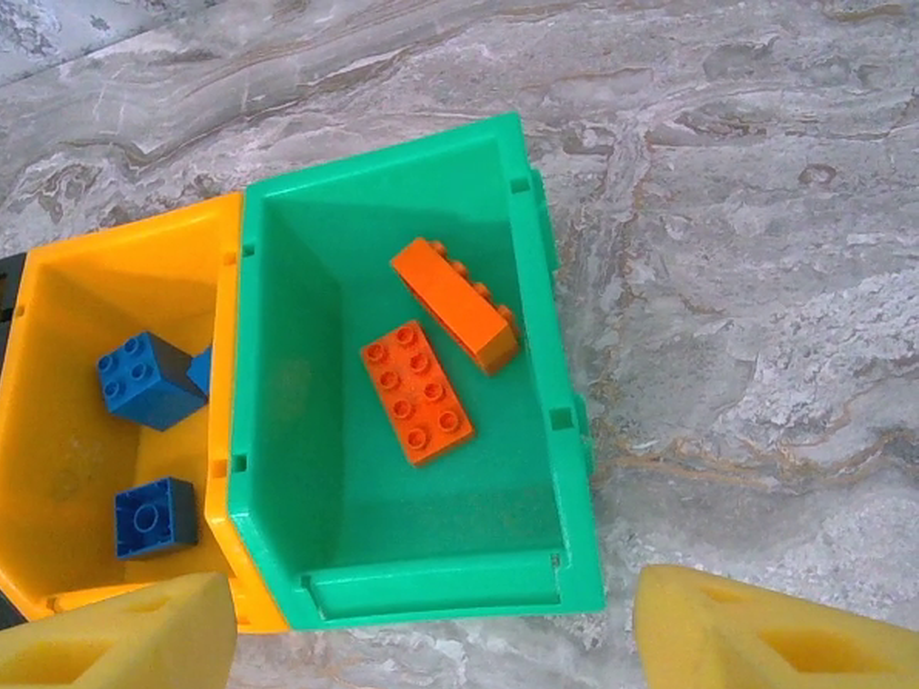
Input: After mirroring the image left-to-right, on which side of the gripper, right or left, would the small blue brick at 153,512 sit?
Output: right
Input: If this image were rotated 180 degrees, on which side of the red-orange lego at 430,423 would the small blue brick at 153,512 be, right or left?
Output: right
